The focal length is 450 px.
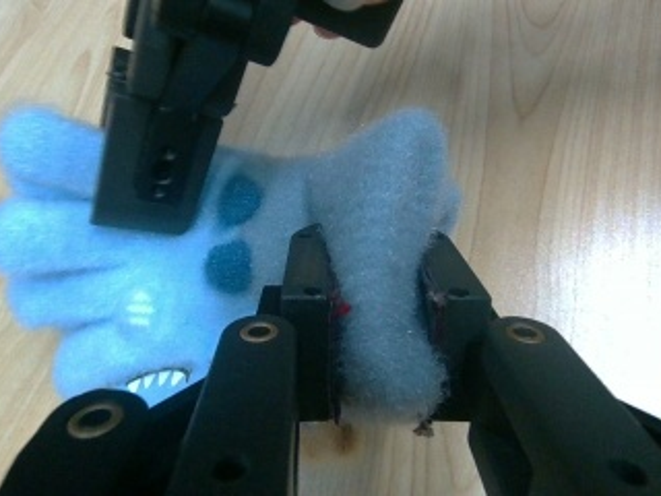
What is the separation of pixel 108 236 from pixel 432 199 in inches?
3.43

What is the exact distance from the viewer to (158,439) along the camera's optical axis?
0.061m

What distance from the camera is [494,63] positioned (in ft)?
0.592

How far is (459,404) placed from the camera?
7.9 cm

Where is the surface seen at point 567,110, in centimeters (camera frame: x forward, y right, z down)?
(16.5, 8.7, -5.1)

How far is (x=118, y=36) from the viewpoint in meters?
0.240

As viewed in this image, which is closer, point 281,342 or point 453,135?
point 281,342

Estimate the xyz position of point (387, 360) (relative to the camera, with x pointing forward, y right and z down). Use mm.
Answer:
(77, 10, 19)

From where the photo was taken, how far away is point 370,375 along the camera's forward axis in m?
0.077

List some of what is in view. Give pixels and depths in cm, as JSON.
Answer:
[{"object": "fuzzy light-blue glove", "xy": [197, 257], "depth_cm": 12.3}]

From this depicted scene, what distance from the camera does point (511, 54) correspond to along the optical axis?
0.181 metres

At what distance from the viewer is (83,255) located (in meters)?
0.121

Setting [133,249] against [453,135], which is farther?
[453,135]

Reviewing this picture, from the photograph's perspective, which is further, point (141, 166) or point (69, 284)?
point (69, 284)

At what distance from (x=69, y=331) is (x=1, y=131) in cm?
5.6

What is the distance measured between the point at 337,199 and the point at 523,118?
0.349ft

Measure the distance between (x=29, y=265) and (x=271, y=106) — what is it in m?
0.116

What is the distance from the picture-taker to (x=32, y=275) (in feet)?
0.404
